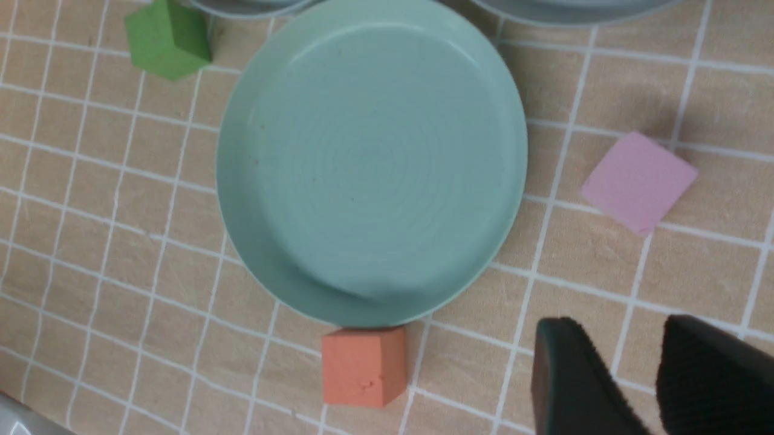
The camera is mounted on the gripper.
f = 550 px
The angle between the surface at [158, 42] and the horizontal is 1°.
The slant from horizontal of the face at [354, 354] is 3°.
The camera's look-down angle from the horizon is 67°.
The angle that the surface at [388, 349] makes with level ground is 86°.
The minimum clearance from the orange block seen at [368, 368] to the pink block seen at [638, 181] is 11.6 centimeters.
